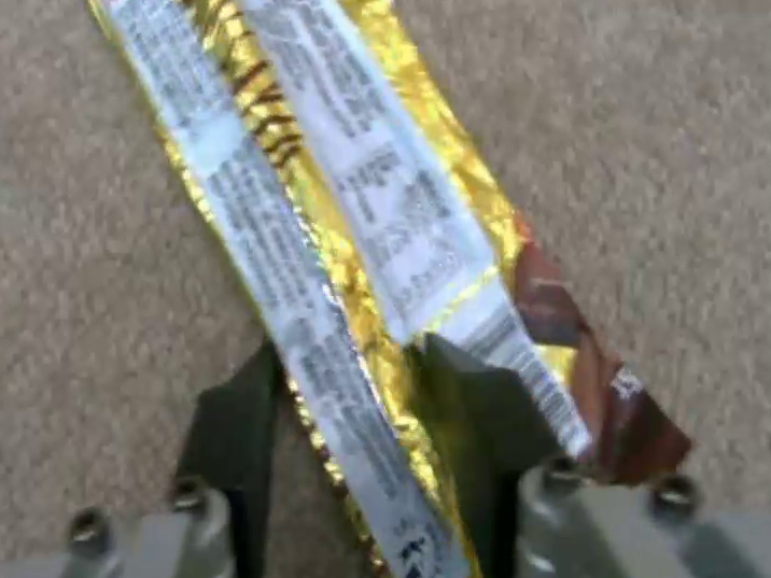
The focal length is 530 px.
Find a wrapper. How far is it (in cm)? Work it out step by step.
Location: (359, 214)
Opposite edges: (263, 322), (507, 200)
Size in pixels = sqrt((507 - 263)^2 + (322 - 200)^2) = 273 px
Actual size ≈ 6.4 cm
Depth = focal length * actual size / size in pixels = 530 * 6.4 / 273 = 12.4 cm
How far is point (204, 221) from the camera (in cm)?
13.7
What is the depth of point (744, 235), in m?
0.142
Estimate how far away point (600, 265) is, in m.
0.138
